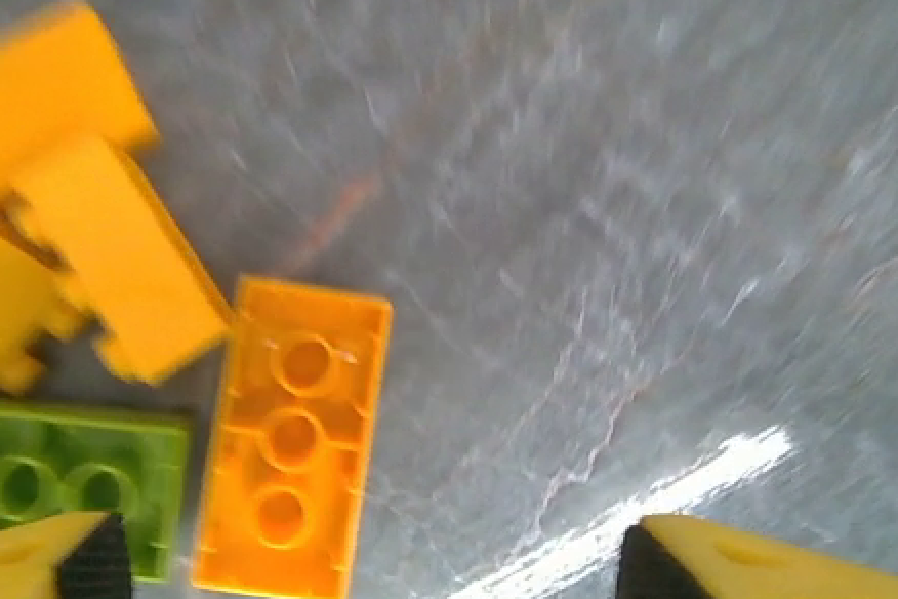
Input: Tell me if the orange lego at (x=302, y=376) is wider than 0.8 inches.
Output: Yes
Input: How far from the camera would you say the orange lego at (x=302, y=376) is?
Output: 0.17 metres
